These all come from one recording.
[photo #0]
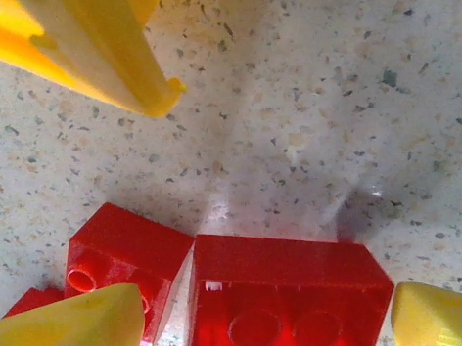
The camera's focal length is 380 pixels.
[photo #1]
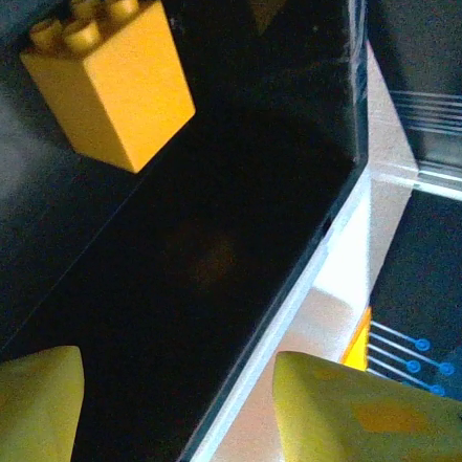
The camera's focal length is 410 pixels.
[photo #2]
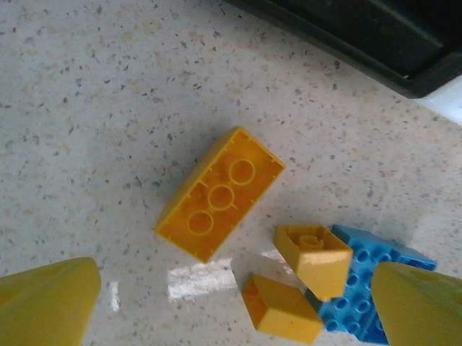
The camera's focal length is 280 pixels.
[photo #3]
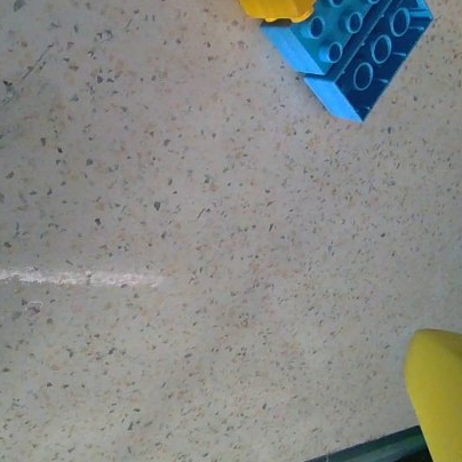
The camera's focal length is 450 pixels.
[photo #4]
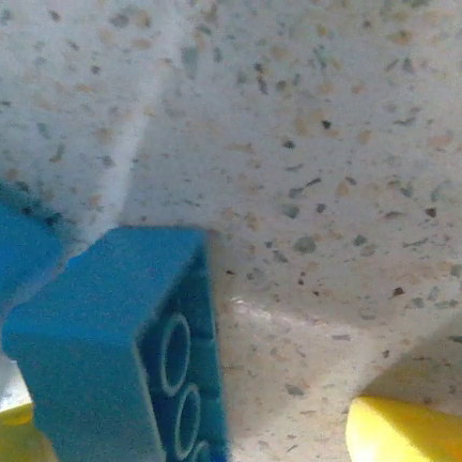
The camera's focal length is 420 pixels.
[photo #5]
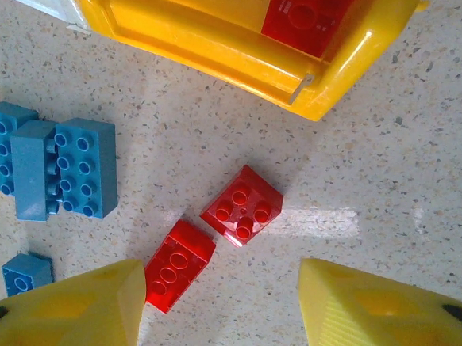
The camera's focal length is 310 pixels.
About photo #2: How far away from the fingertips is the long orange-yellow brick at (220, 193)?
51 mm

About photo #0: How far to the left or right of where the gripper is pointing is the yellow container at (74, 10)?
left: 22 mm

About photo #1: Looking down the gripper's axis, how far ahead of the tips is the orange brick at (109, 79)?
47 mm

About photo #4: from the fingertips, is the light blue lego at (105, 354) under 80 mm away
yes

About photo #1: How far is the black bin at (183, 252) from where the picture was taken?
148 mm

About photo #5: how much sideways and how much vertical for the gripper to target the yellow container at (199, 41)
left: 9 mm and up: 59 mm

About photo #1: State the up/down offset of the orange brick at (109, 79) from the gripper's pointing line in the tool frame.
up: 57 mm

